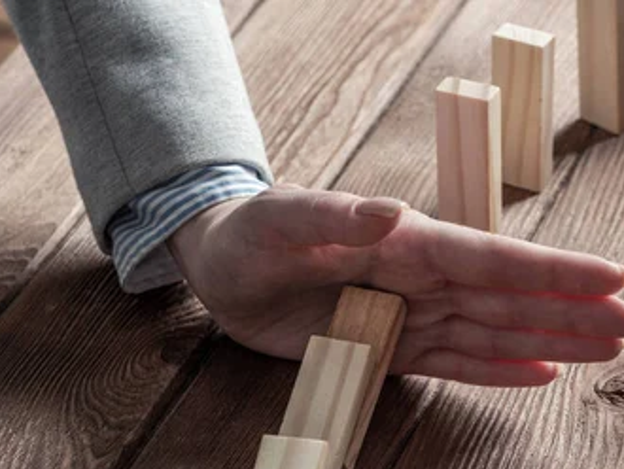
What's the distance to the blue striped shirt cuff from the camera position?
A) 82.3cm
B) 135.2cm
A) 82.3cm
